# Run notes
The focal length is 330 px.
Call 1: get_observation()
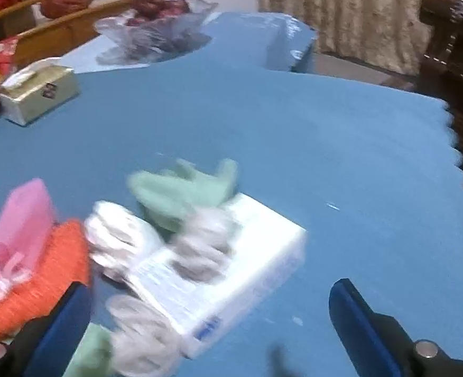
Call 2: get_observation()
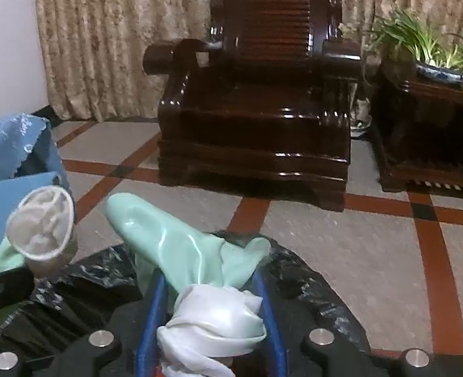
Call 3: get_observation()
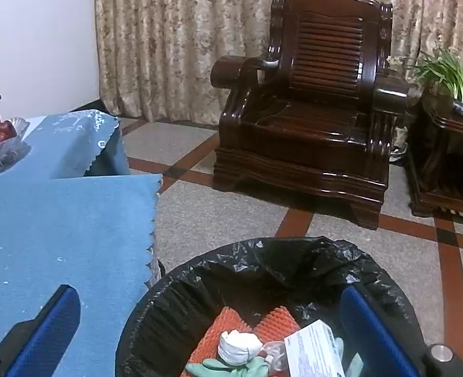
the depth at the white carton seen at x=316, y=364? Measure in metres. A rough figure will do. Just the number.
0.32
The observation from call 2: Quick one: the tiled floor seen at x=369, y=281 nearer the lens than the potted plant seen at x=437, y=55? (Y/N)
Y
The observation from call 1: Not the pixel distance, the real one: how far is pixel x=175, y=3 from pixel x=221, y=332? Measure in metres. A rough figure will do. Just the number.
0.65
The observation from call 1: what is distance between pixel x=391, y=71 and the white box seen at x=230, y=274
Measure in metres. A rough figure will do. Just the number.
2.16
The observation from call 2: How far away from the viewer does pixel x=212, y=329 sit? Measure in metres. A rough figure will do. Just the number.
0.10
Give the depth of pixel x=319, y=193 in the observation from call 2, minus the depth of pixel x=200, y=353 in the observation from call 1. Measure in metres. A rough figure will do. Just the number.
1.05
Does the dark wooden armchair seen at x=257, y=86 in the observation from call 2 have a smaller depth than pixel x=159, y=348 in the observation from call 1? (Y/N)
N
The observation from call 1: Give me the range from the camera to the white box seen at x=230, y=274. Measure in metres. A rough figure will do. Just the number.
0.18
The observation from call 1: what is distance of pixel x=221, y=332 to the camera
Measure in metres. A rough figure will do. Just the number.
0.18
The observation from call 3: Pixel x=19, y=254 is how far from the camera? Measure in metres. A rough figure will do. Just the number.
0.46
